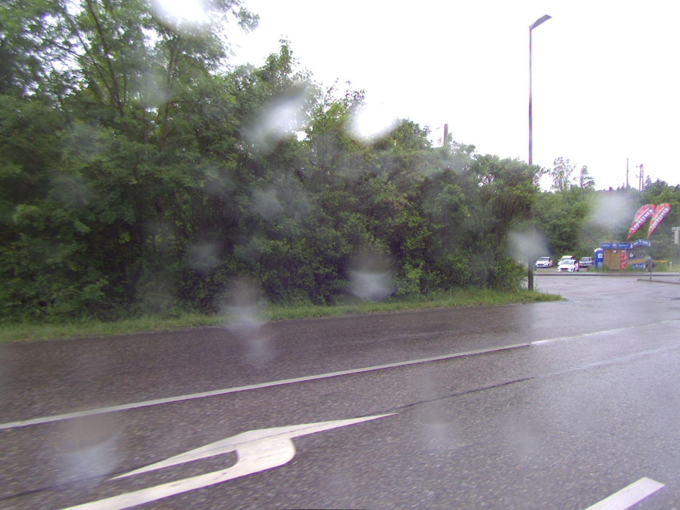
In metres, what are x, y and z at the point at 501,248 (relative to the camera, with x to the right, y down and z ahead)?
(6.07, -0.21, 15.99)

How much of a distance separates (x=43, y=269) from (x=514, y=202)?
14896mm

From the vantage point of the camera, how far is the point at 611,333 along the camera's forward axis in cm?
782

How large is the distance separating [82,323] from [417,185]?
11.0 meters

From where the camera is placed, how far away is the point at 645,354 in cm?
630

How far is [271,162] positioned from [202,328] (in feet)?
18.3

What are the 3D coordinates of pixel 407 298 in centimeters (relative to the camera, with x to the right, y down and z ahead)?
(194, 120, 1207)

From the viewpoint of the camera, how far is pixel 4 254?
8.31m

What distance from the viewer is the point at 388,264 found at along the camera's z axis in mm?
15407

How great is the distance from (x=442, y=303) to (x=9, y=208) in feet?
34.2

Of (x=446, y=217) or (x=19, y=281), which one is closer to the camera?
(x=19, y=281)

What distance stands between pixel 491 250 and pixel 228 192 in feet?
33.0

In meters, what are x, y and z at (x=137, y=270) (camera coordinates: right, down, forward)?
(-5.37, 0.40, 10.89)

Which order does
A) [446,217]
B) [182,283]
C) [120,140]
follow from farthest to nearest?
[446,217] > [182,283] > [120,140]

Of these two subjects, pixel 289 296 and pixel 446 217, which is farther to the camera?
pixel 446 217

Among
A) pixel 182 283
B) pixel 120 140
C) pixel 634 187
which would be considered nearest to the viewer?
pixel 120 140

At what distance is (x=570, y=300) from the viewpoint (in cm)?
1311

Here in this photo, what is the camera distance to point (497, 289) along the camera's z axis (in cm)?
1439

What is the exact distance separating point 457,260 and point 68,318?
11302 millimetres

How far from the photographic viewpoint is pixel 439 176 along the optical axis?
1446 centimetres

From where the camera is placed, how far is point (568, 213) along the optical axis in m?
66.6

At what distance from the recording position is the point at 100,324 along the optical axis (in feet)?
25.8

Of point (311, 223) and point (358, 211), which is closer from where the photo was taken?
point (358, 211)
